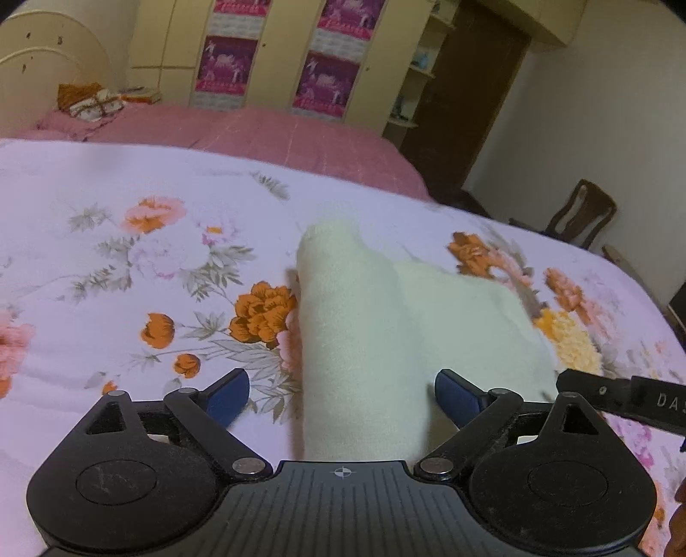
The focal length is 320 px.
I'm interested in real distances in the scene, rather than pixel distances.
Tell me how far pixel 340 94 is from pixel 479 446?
2.425m

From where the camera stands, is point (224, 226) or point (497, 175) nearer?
point (224, 226)

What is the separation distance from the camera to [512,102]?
7.946 feet

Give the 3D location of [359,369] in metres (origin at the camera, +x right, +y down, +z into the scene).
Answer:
(0.006, 0.030, 0.136)

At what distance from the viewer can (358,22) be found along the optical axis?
5.207 ft

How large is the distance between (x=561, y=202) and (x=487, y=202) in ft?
3.016

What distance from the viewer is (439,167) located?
9.624 ft

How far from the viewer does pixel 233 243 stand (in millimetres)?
244

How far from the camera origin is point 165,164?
0.300 meters

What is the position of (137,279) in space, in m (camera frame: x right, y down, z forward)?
(-0.141, -0.013, 0.188)

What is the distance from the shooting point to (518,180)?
8.101 feet

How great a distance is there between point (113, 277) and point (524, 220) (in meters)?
2.888

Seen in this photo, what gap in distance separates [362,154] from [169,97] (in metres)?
1.617

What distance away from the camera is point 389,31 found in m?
1.652

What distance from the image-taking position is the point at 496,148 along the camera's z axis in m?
2.716

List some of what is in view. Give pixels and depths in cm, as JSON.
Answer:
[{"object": "floral bedsheet", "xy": [128, 266], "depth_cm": 19.2}, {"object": "pale cream knit garment", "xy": [386, 330], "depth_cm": 15.6}]

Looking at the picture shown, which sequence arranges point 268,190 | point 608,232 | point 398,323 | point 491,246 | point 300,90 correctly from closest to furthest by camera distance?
point 398,323 → point 268,190 → point 491,246 → point 608,232 → point 300,90

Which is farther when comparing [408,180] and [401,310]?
[408,180]
